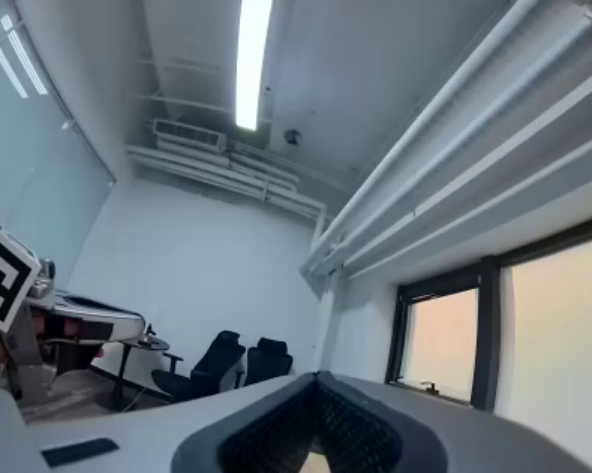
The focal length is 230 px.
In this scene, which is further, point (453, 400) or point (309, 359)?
point (309, 359)

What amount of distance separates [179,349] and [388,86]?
131.87 inches

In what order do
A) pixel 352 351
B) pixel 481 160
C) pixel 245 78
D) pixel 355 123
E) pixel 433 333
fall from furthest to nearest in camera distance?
pixel 355 123
pixel 352 351
pixel 245 78
pixel 433 333
pixel 481 160

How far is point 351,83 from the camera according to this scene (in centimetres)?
182.3

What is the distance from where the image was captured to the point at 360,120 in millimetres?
2137

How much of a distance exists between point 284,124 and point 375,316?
2219 mm

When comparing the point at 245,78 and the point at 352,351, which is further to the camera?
the point at 352,351

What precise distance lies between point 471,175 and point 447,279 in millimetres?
780

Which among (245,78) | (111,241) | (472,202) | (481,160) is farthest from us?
(111,241)

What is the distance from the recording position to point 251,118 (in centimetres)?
190.1

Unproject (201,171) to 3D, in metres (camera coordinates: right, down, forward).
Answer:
(-1.179, -0.824, 2.738)

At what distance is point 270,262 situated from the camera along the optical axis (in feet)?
9.339

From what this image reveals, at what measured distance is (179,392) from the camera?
5.132 feet

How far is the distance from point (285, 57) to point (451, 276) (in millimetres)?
2249

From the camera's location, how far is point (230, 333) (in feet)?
7.690

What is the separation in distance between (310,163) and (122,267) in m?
2.658

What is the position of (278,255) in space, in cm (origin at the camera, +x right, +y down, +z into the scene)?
(-23.4, 24.0, 290.8)

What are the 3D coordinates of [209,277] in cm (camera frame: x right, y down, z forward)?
(-103.9, 47.4, 259.7)

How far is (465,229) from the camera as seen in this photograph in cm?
101.6

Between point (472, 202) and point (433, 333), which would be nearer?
point (472, 202)

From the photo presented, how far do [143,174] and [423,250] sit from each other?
354.2cm

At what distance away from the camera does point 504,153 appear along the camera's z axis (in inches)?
28.44

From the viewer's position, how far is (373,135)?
2.227 m
